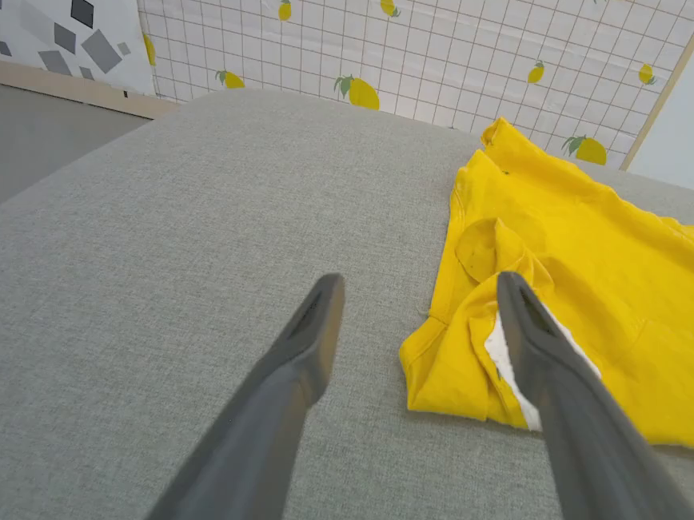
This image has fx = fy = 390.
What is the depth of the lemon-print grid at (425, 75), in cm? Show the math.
Physical size ≈ 126.1 cm
Edges: (155, 75), (669, 75)
Size in pixels = 669 - 155 = 514 px
Depth = focal length · physical size / size in pixels = 390 · 126.1 / 514 = 95.7 cm
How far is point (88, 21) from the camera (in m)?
0.949
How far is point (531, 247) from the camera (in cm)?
28.2
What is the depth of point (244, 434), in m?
0.065
